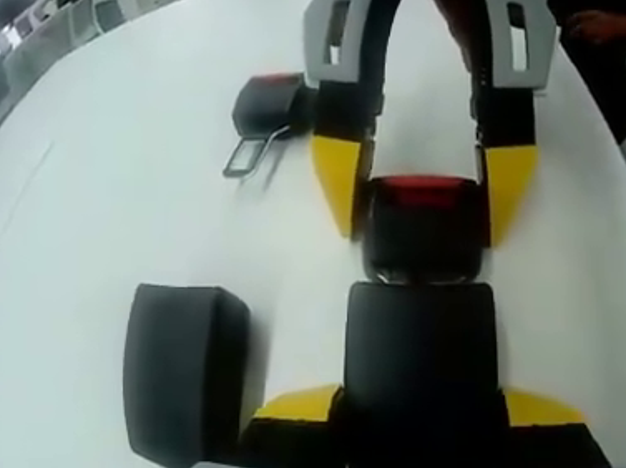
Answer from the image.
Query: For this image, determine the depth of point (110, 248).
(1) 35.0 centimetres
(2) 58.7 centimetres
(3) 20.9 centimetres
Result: (3)
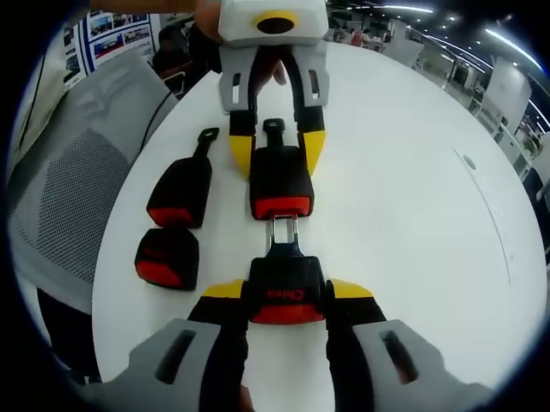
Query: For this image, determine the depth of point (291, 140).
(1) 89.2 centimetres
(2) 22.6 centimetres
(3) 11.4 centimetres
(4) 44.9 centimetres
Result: (2)
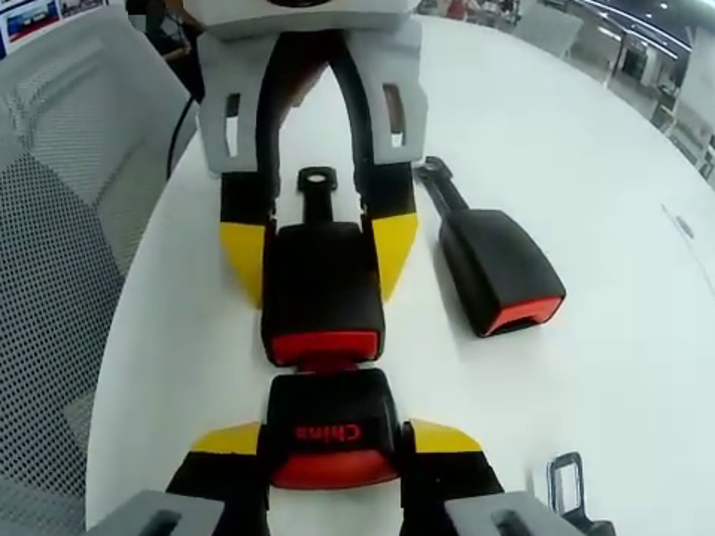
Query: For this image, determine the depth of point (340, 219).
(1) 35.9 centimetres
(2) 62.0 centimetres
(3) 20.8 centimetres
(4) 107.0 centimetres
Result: (3)
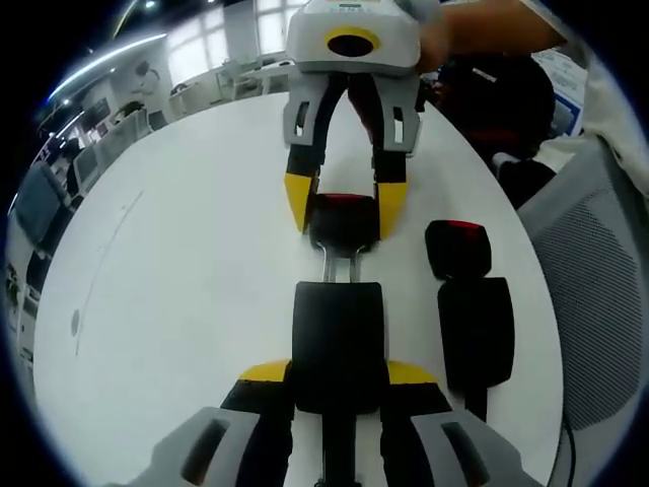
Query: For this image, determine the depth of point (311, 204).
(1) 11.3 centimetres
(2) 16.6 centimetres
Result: (2)
